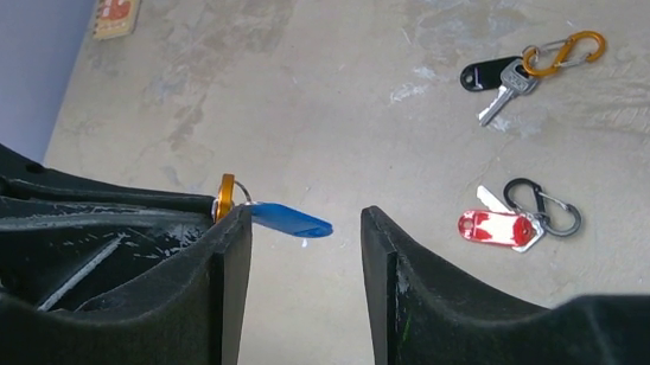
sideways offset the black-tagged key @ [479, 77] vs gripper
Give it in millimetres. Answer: Laterally, the black-tagged key @ [479, 77] lies away from the gripper tips by 129mm to the right.
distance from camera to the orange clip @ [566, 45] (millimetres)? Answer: Seen from the camera, the orange clip @ [566, 45] lies at a depth of 317mm.
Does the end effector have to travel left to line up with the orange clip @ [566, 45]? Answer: nope
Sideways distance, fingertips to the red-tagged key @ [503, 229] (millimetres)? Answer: To line the gripper up with the red-tagged key @ [503, 229], it needs to move 133mm to the right.
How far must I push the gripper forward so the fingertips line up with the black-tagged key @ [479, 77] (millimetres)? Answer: Measured along the approach axis, the fingertips are short of the black-tagged key @ [479, 77] by 189mm.
